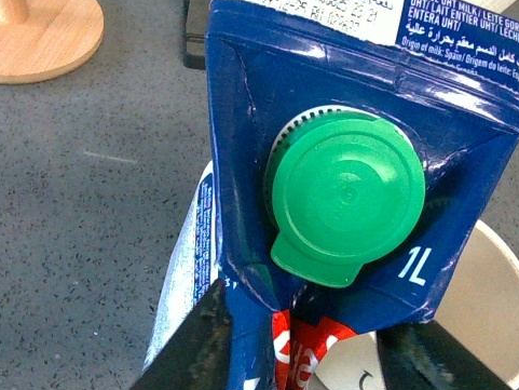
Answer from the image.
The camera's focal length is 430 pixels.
If a fog effect that thickens with distance were added to this image, which of the green cap at (346, 196) or the cup at (489, 306) would stay more clearly visible?
The green cap

If the cup at (489, 306) and the green cap at (346, 196) traded places, would the cup at (489, 306) then be on the left or right of the green cap at (346, 196) in the photo?
Left

In a camera coordinate system whose z axis points into the scene, would the green cap at (346, 196) sit at a higher z than the cup at (489, 306)?
No

Along the camera's left-right direction, which way would the green cap at (346, 196) have to move to get closer to the cup at (489, 306): left or right?
Right

If a scanner read this picture from top to bottom, which of the cup at (489, 306) or the green cap at (346, 196) would get scanned last?
The cup

